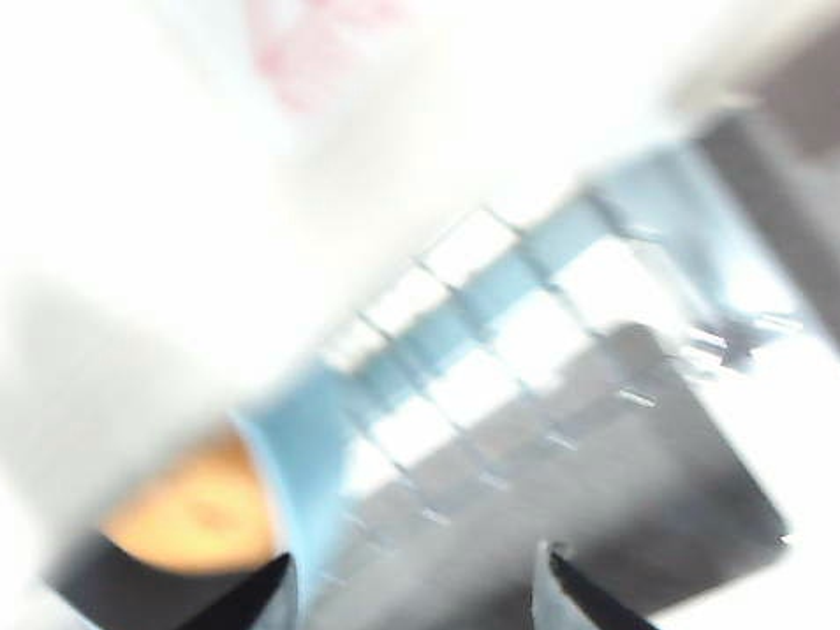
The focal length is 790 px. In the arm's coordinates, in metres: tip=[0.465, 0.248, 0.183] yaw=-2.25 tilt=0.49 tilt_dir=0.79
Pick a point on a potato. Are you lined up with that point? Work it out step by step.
Potato: pixel (199, 512)
Going straight down, the gripper lands at: (639, 368)
Gap right in the image ≈ -0.074 m
Gap up in the image ≈ -0.016 m
Image right, in the arm's axes = (cos(yaw), sin(yaw)) = (cos(-2.25), sin(-2.25)) = (-0.628, -0.778)
Image up, in the arm's axes = (-sin(yaw), cos(yaw)) = (0.778, -0.628)
Move = gap right × image right + gap up × image up = -0.074 × (-0.628, -0.778) + (-0.016) × (0.778, -0.628) = (0.034, 0.068) m
Goal = tip + move = (0.465, 0.248) + (0.034, 0.068) = (0.499, 0.316) m
Distance to move = √(0.034² + 0.068²) = 0.076 m
Lined up (within 0.02 m)? 0.076 ≥ 0.02, so no
